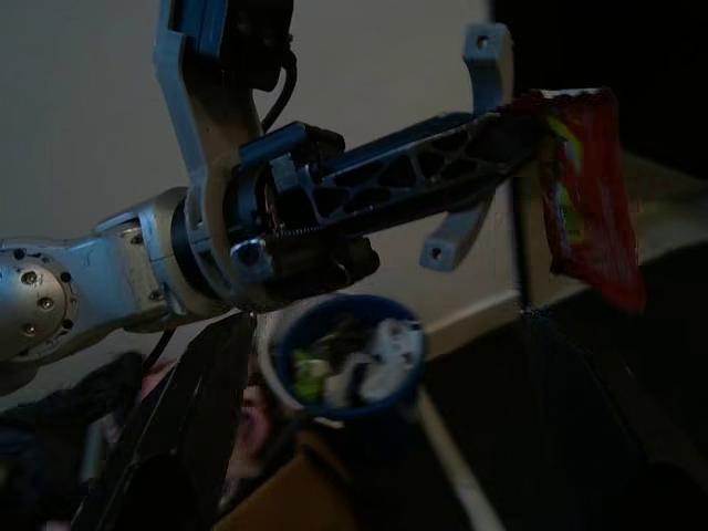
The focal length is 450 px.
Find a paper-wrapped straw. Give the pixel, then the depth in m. I don't see any paper-wrapped straw in this image.
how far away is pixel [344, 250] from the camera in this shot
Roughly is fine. Pixel [344, 250] has a depth from the camera of 0.16 meters.
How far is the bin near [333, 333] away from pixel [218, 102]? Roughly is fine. The straight-line distance between the bin near [333, 333] and pixel [218, 102] is 0.76 meters.
